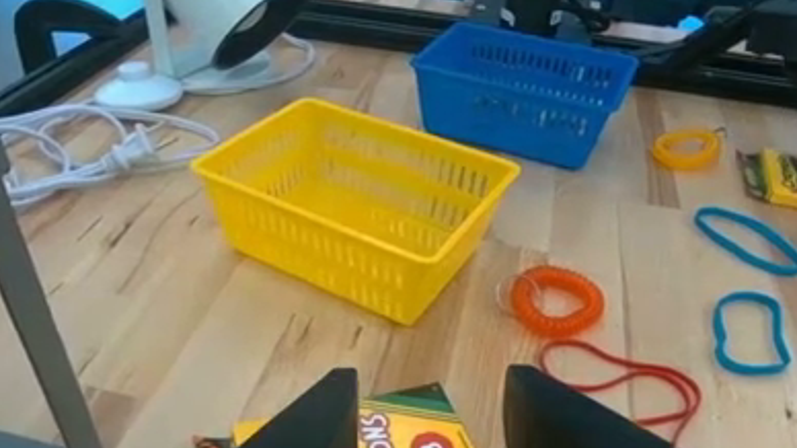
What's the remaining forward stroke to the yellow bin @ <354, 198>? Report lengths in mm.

About 334 mm.

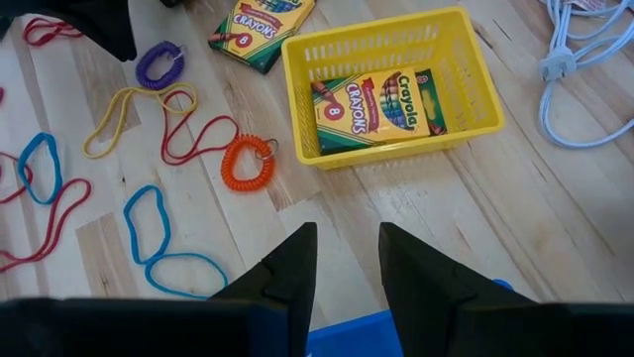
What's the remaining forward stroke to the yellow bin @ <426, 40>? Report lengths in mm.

About 211 mm.

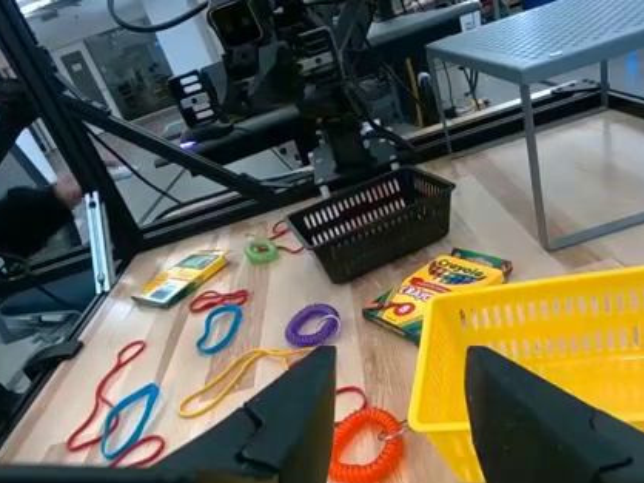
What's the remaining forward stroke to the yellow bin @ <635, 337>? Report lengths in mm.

About 170 mm.

